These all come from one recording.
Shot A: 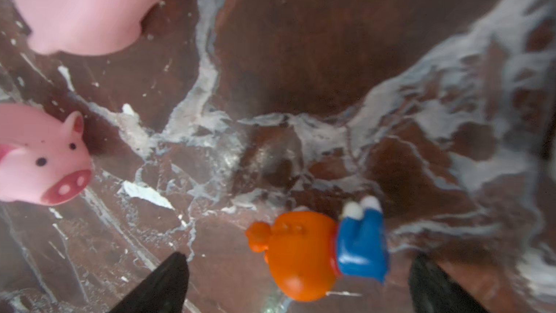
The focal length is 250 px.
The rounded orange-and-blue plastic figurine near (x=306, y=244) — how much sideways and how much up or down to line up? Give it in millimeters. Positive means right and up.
+5, +17
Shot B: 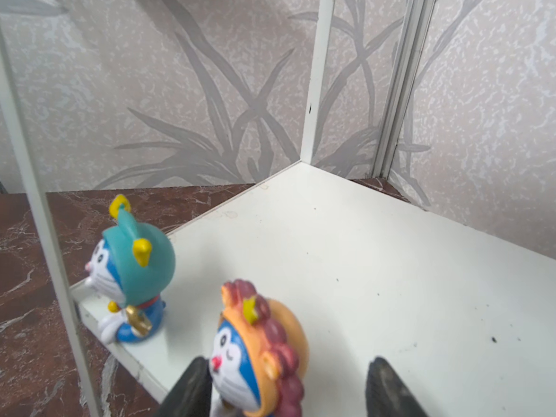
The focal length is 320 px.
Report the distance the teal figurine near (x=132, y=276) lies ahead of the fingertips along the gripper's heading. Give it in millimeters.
21
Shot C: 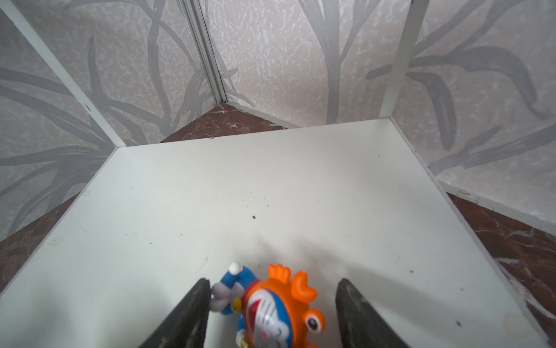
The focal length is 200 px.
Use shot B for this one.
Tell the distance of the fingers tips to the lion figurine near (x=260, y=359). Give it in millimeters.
20
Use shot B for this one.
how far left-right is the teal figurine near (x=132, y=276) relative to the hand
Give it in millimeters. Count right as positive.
-49
